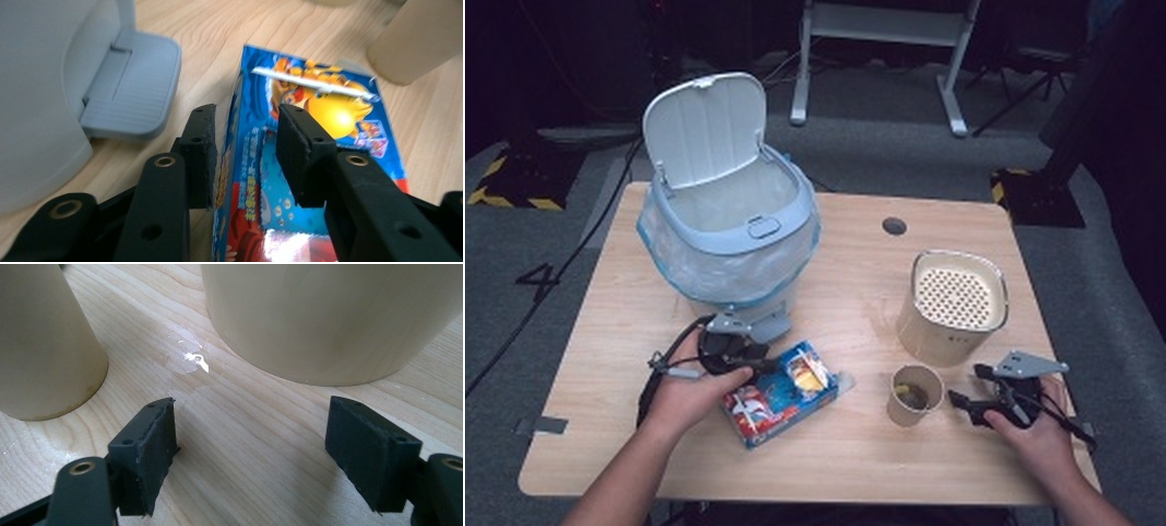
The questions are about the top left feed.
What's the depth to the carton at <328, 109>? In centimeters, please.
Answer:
Somewhere near 13.7 centimeters.
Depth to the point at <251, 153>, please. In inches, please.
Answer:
About 4.1 inches from the camera.
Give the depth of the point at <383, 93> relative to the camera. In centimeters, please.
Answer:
Approximately 21.9 centimeters.
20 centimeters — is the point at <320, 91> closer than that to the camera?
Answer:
yes
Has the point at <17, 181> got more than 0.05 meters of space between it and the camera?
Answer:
yes
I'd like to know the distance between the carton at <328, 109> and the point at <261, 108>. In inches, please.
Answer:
Just about 1.7 inches.
